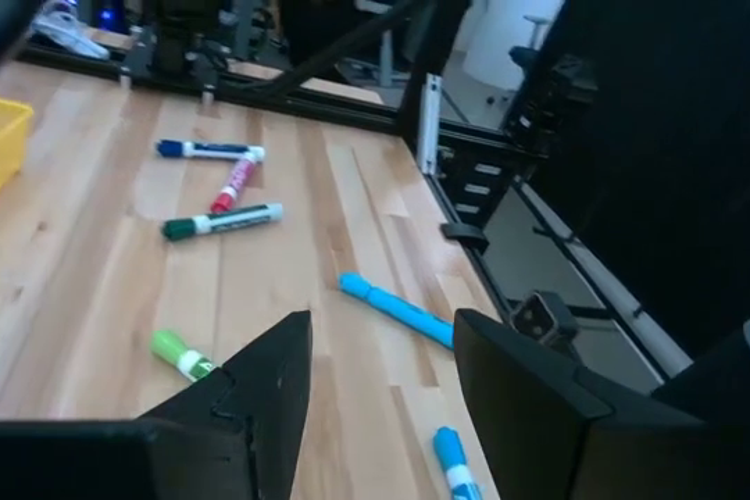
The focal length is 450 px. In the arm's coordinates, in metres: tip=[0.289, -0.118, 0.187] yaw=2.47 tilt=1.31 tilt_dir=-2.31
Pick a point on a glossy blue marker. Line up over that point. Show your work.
Glossy blue marker: at (436, 328)
Spot straight below the gripper: below the picture
Error right in the picture ≈ 0.112 m
Error up in the picture ≈ 0.203 m
Picture right, in the arm's axes = (cos(yaw), sin(yaw)) = (cos(2.47), sin(2.47)) = (-0.783, 0.622)
Picture up, in the arm's axes = (-sin(yaw), cos(yaw)) = (-0.622, -0.783)
Move = error right × picture right + error up × picture up = 0.112 × (-0.783, 0.622) + 0.203 × (-0.622, -0.783) = (-0.214, -0.089) m
Goal = tip + move = (0.289, -0.118) + (-0.214, -0.089) = (0.075, -0.207) m
Length of the move = √((-0.214)² + (-0.089)²) = 0.232 m
Lined up already (within 0.02 m)? 0.232 ≥ 0.02, so no
